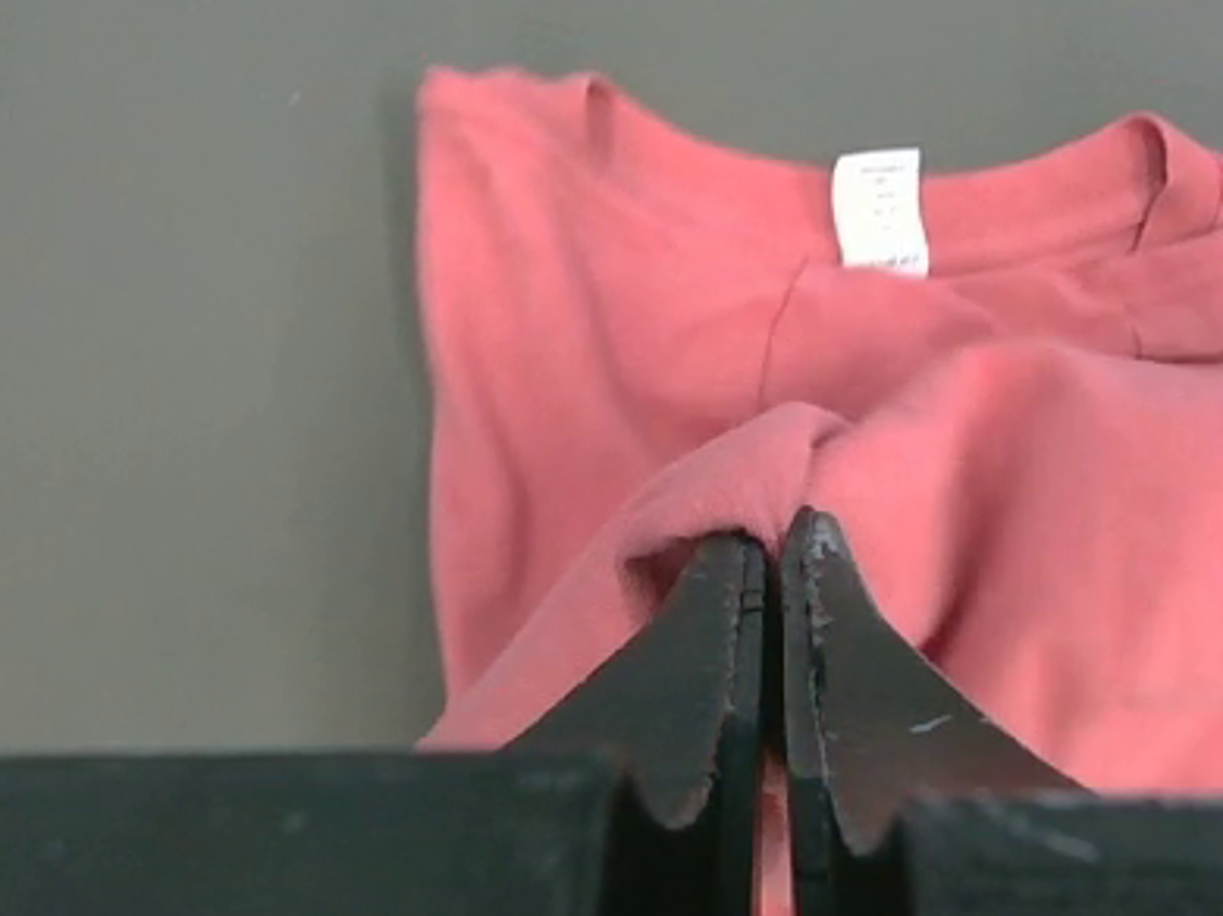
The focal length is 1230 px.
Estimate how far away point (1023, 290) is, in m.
0.332
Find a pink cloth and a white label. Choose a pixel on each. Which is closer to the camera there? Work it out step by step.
Pink cloth: pixel (1208, 559), depth ≈ 18.5 cm
White label: pixel (873, 183), depth ≈ 32.9 cm
Comparison: 18.5 < 32.9
Closer: pink cloth
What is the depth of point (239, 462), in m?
0.277
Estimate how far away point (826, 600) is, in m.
0.112
